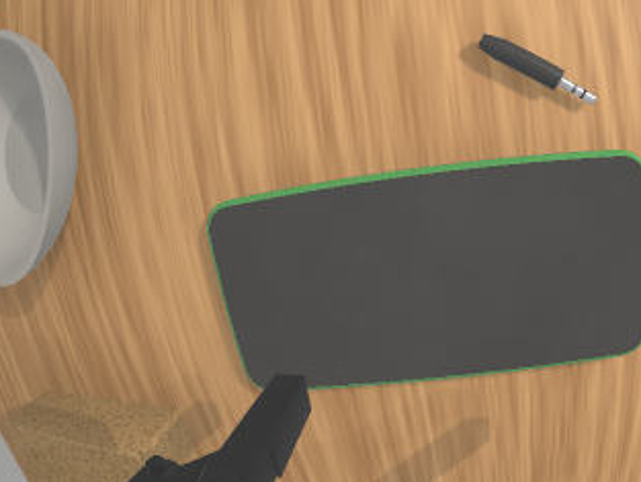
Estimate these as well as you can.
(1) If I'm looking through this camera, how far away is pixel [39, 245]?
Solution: 15.5 cm, roughly.
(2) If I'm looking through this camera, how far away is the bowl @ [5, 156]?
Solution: 19.6 cm, roughly.
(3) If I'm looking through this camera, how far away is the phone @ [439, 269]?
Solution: 14.2 cm, roughly.
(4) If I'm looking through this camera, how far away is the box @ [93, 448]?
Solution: 17.1 cm, roughly.
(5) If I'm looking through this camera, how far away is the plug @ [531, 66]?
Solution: 12.1 cm, roughly.
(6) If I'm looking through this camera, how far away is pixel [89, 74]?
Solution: 17.5 cm, roughly.
